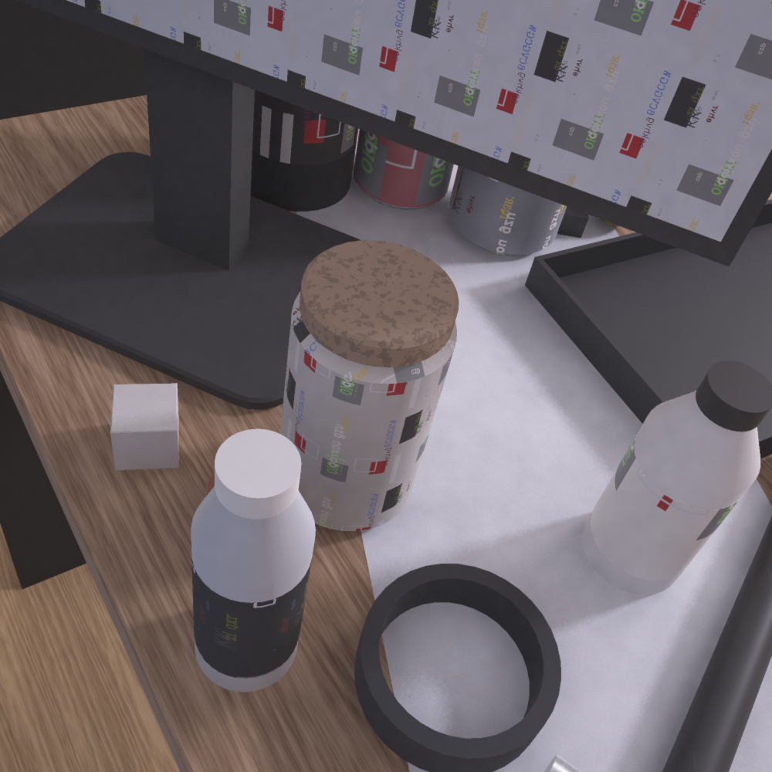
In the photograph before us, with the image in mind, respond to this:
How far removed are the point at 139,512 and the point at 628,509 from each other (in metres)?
0.25

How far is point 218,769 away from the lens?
1.209 ft

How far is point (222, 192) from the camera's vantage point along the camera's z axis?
51.9 cm

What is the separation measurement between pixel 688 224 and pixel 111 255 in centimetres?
35.0

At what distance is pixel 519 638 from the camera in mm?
423

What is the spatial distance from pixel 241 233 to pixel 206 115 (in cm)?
8.9

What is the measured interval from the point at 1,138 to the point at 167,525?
360 millimetres

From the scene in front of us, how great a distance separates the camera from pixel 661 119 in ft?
1.23

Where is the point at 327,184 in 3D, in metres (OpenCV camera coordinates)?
(-0.042, -0.144, 0.621)

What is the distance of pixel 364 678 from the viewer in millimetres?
380

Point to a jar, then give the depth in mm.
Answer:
[366,377], 364 mm

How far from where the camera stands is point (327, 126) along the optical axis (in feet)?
1.91

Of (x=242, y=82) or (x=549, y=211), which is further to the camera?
(x=549, y=211)

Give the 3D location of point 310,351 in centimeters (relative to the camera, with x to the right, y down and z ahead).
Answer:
(-3.2, -1.5, 37.0)

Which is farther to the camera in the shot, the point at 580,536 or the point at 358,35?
the point at 580,536

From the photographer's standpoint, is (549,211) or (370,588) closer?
(370,588)

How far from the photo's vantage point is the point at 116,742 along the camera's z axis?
1.18 metres

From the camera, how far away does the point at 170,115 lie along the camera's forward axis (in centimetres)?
49.7

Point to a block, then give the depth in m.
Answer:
[573,223], 0.650 m
